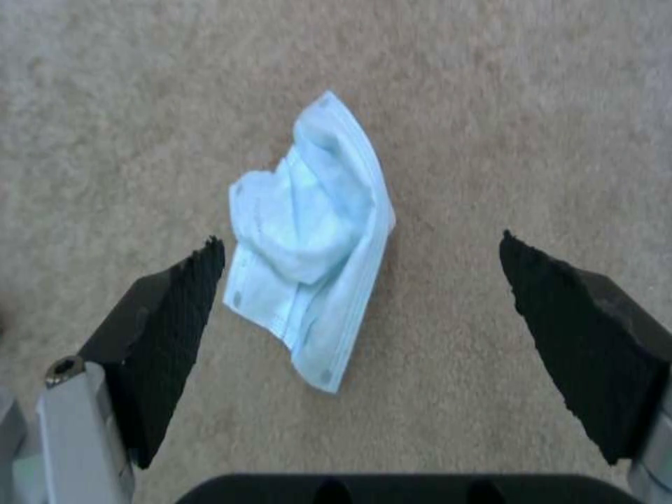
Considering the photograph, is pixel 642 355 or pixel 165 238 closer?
pixel 642 355

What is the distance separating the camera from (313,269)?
0.189 m

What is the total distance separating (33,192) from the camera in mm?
237

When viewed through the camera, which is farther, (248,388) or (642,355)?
(248,388)

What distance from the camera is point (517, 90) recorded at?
204 millimetres

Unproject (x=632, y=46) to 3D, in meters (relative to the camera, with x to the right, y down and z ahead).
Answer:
(0.171, -0.089, 0.200)

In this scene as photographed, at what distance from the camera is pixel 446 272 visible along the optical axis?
0.643ft

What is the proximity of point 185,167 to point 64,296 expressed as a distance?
0.104 meters

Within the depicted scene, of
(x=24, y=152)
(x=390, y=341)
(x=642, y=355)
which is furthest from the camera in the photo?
(x=24, y=152)

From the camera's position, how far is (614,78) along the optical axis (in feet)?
0.652

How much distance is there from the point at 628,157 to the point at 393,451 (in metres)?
0.181

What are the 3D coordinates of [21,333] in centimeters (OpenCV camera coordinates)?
(-21.3, 4.2, 22.4)

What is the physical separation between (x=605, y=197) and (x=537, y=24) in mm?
88

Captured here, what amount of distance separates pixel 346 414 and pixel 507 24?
0.203 meters

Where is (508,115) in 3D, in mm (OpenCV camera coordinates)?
(101, -60, 203)

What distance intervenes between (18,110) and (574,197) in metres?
0.378

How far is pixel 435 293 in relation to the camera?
0.641 ft

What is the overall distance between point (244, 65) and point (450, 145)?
0.141 metres

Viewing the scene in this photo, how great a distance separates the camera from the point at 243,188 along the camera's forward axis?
0.212m

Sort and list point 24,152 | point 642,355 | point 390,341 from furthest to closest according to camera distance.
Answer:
point 24,152 → point 390,341 → point 642,355

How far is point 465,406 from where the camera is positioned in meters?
0.186

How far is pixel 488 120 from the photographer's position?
0.670ft

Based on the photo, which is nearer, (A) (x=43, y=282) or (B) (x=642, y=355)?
(B) (x=642, y=355)
